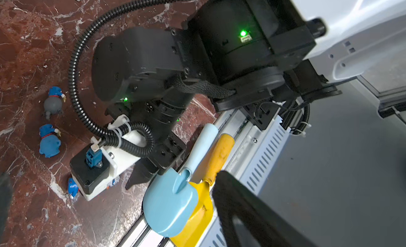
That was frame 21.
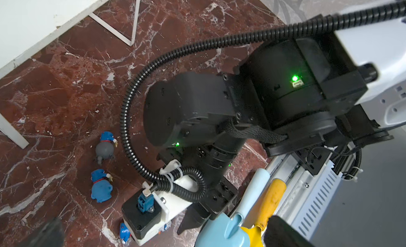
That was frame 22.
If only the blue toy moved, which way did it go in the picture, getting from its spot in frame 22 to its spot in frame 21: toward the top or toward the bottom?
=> Toward the top
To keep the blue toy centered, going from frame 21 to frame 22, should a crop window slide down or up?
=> Down
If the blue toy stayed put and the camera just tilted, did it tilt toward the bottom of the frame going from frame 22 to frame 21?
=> Yes
